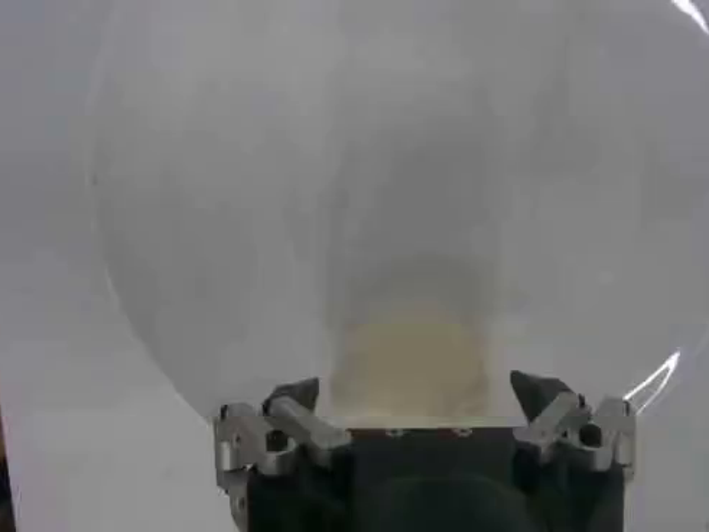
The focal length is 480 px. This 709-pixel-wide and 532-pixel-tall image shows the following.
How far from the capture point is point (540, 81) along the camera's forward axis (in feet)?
0.758

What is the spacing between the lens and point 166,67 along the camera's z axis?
0.218m

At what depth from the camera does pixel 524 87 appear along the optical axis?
0.232 m

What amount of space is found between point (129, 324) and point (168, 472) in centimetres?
8.2

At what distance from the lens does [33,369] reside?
0.251 m

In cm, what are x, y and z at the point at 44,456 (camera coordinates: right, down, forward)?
(-15.9, 9.8, 25.8)

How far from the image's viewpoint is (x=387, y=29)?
22.6 centimetres

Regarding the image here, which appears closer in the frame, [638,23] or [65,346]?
[638,23]

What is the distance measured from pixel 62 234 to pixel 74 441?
106 millimetres

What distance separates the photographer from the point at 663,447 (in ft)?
0.892

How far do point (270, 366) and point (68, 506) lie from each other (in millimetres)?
132

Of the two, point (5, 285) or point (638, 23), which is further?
point (5, 285)

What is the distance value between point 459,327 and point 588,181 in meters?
0.101

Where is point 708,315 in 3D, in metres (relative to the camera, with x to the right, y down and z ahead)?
(0.201, 0.028, 0.252)

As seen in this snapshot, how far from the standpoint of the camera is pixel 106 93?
22.1 centimetres

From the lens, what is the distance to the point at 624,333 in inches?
9.92

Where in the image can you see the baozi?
[410, 365]
